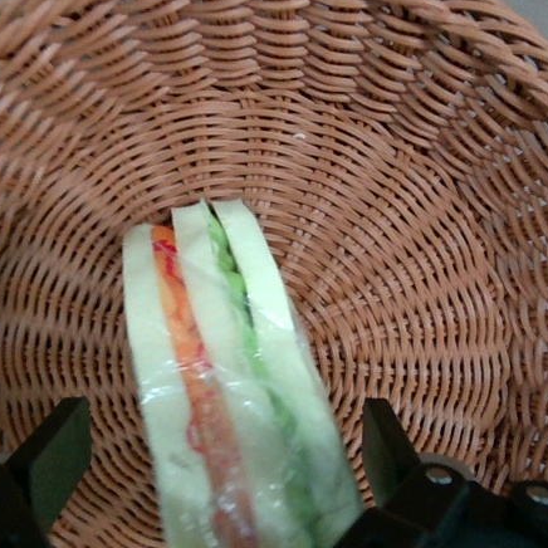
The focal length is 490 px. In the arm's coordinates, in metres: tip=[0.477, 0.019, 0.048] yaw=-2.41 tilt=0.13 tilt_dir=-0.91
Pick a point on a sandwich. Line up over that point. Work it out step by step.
Sandwich: pixel (226, 383)
Where the gripper would land: (229, 408)
Gap right in the picture: about 0.001 m
Gap up in the picture: about 0.016 m
Picture right, in the arm's axes = (cos(yaw), sin(yaw)) = (cos(-2.41), sin(-2.41)) = (-0.744, -0.668)
Picture up, in the arm's axes = (-sin(yaw), cos(yaw)) = (0.668, -0.744)
Move = gap right * picture right + gap up * picture up = 0.001 * (-0.744, -0.668) + 0.016 * (0.668, -0.744) = (0.010, -0.013) m
Goal = tip + move = (0.477, 0.019) + (0.010, -0.013) = (0.487, 0.006) m
Length of the move = sqrt(0.010^2 + (-0.013)^2) = 0.016 m
Lined up before the move (within 0.02 m)? 0.016 < 0.02, so yes
